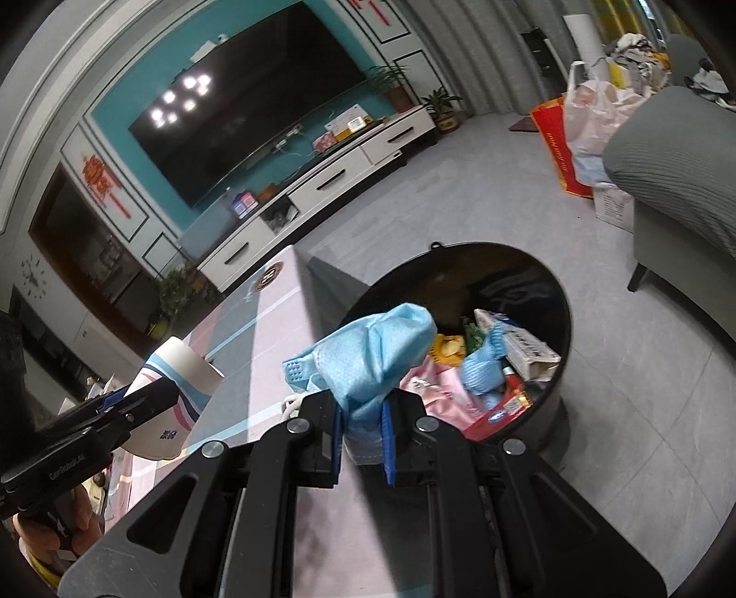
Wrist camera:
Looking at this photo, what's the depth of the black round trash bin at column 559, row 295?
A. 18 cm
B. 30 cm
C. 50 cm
A
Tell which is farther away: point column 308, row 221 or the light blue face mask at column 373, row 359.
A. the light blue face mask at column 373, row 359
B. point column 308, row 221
B
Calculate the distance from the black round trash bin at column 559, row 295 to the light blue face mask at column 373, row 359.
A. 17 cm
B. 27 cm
A
